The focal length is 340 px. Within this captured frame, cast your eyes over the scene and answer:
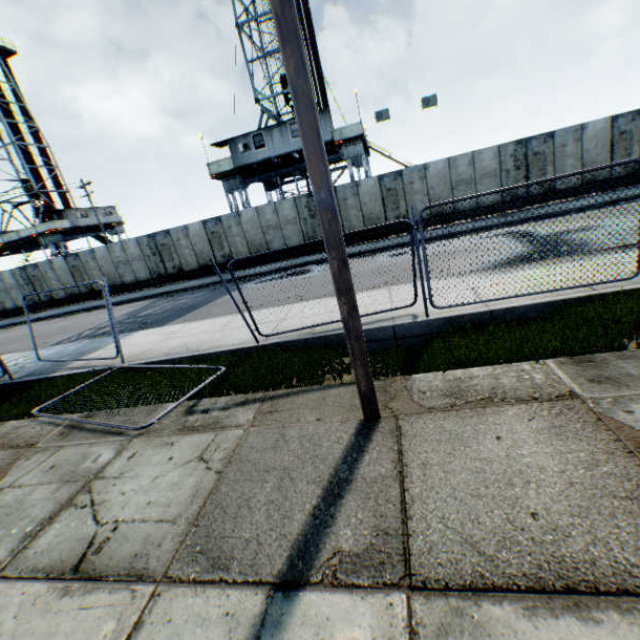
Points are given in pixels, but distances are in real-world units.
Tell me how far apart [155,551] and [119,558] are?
1.18ft

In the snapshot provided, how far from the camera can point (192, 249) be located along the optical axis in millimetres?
21685

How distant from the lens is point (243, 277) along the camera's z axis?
18523 mm

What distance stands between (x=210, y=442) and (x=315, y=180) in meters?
3.58

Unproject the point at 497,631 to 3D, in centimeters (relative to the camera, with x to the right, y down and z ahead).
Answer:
(108, 188, 205)

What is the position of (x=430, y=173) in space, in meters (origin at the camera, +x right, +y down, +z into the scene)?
(5.92, -7.83, 17.77)

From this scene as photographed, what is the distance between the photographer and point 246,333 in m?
8.70

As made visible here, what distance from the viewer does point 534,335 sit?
520 centimetres

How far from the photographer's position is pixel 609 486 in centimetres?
272

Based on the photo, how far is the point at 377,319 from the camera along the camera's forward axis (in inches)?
292

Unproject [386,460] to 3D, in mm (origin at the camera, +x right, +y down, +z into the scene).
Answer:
(698, 1462, 3534)

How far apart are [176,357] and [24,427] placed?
298cm

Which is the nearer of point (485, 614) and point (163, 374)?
point (485, 614)

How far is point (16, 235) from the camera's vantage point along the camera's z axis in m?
33.6

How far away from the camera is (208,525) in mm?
3298

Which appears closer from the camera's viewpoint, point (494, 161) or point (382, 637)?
point (382, 637)

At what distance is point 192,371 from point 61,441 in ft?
7.76

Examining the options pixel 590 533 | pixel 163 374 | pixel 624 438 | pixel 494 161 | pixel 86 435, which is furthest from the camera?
pixel 494 161

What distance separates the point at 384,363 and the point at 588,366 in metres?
2.79

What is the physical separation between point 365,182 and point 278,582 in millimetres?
18787

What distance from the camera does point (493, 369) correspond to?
181 inches

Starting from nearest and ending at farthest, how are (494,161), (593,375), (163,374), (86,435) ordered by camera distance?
(593,375), (86,435), (163,374), (494,161)

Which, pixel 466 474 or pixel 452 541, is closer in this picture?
pixel 452 541
